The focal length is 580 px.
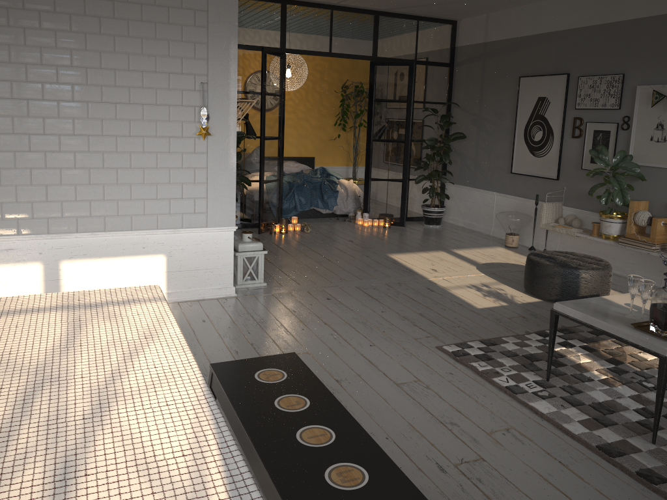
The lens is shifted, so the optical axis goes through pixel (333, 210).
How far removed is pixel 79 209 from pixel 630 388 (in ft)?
12.7

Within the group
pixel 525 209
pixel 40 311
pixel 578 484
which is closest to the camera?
pixel 40 311

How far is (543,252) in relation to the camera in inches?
214

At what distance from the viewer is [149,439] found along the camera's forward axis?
1.30 meters

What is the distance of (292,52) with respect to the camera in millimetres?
7579

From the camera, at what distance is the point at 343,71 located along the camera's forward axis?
10.8 metres

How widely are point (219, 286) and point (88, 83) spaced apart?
1.86 metres

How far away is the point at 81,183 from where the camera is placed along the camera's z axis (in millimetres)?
4220

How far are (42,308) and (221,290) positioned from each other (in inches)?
107

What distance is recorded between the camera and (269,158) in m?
7.39

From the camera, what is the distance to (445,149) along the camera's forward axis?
797 cm

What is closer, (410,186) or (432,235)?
(432,235)

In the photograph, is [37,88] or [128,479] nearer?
[128,479]

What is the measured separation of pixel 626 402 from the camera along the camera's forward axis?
10.5 feet

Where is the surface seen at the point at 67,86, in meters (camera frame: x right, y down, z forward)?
(-1.88, -0.88, 4.08)

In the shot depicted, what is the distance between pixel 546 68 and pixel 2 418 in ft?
22.6

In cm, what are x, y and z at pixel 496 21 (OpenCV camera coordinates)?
(219, -255, 775)

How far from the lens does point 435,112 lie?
806 cm

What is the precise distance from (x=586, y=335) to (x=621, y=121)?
2.84 m

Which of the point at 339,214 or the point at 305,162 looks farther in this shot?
the point at 305,162

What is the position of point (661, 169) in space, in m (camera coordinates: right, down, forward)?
(3.20, -0.40, 5.62)

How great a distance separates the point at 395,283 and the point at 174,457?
427 centimetres

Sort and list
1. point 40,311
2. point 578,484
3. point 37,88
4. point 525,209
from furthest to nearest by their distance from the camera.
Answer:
point 525,209, point 37,88, point 578,484, point 40,311
